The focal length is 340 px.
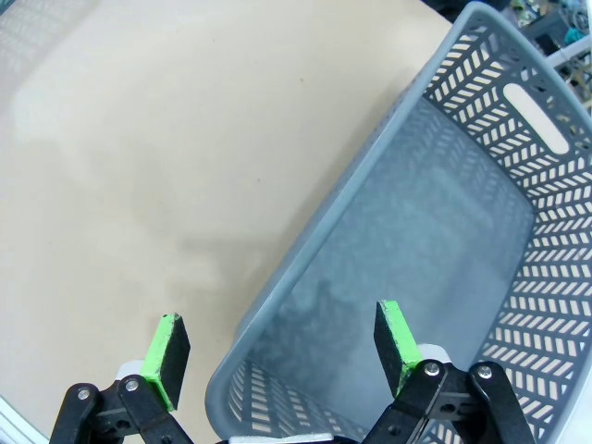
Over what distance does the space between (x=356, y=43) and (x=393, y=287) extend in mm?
230

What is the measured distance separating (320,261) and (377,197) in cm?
7.1

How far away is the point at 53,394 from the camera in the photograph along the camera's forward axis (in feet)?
0.668

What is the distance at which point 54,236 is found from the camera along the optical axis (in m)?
0.220

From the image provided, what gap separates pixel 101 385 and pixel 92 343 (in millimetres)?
35

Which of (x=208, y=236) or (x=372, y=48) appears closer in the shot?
(x=208, y=236)

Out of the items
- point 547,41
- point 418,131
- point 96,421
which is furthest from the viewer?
point 547,41

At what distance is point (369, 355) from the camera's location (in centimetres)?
25.3

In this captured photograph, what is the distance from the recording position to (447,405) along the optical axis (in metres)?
0.088

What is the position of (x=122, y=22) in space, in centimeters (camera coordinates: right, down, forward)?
(-16.6, -19.9, 24.8)

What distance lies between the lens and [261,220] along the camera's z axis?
254mm

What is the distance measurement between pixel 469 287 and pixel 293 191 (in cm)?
18.1

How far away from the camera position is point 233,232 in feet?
0.817

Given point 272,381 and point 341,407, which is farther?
point 341,407

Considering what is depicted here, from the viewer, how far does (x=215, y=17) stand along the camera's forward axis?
0.266 metres

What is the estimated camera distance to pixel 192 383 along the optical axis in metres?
0.230

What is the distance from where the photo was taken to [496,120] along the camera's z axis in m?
0.255

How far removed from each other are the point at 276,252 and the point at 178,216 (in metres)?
0.079

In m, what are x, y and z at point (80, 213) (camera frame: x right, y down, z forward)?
(-0.169, -0.014, 0.227)

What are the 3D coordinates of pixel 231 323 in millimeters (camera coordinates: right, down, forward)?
(-47, 69, 241)

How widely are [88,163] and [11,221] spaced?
0.090m

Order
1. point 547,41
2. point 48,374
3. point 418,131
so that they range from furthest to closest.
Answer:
point 547,41 > point 418,131 > point 48,374
